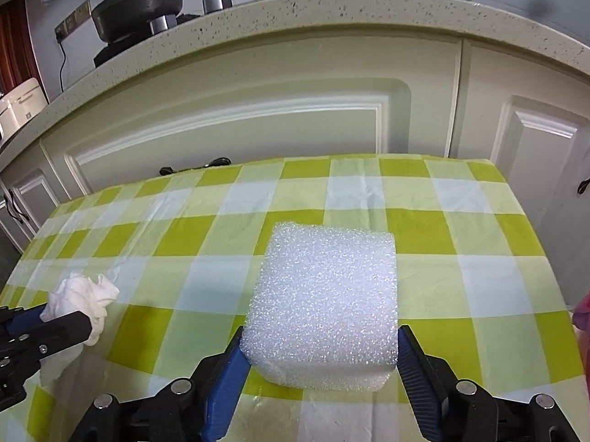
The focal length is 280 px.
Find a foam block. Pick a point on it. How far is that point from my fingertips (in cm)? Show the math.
Where the fingertips would meet: pixel (326, 341), depth ≈ 12.9 cm
Foam block: pixel (320, 327), depth ≈ 10.6 cm
Forward = object depth − fingertip depth = 10.6 − 12.9 = -2.3 cm
Right of the fingertips ≈ -0.2 cm
Down from the fingertips ≈ -1.2 cm
Total distance = √(forward² + right² + down²) = √((-2.3)² + (-0.2)² + (-1.2)²) = 2.6 cm
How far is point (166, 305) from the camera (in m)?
0.205
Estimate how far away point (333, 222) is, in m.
0.248
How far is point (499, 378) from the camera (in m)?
0.144
